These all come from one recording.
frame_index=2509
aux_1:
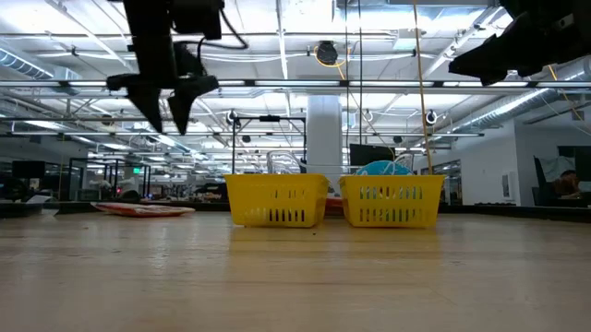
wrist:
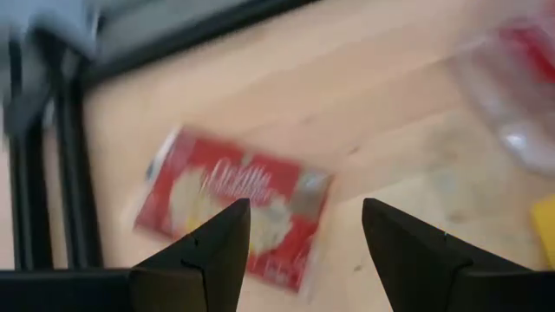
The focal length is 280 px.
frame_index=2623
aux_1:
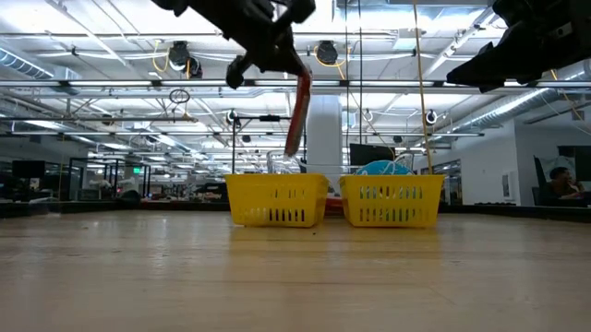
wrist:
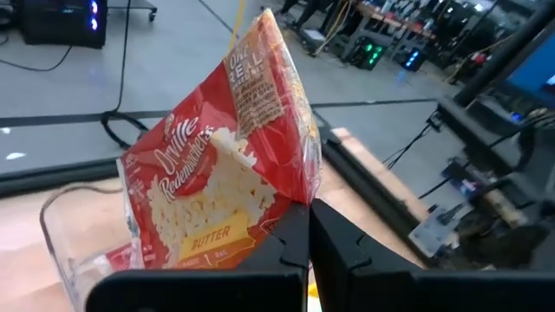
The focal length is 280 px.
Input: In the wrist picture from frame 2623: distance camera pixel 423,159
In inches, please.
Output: 111.0 inches.
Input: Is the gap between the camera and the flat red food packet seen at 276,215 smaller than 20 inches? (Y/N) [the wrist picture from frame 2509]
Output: Y.
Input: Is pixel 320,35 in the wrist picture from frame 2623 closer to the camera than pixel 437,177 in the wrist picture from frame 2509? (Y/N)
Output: N.
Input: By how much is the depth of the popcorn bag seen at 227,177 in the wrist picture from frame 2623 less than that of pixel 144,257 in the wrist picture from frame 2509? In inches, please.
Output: 5.3 inches.
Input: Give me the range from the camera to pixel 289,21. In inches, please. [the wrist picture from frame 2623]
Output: 168.7 inches.
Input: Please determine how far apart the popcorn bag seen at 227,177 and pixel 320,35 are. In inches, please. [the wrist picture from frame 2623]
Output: 168.9 inches.
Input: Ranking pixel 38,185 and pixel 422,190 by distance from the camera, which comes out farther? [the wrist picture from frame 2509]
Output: Pixel 38,185.
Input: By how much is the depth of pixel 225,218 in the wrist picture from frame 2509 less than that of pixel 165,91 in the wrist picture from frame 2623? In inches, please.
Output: 75.9 inches.
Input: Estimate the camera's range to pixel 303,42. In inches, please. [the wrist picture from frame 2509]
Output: 11.3 inches.
